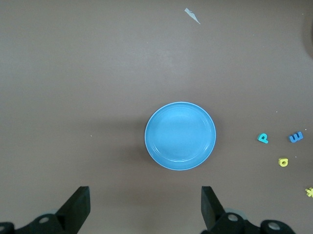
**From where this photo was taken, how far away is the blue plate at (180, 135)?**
54.0 centimeters

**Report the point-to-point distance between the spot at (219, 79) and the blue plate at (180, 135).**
19.1 centimeters

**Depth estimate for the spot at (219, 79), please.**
52.4 centimeters

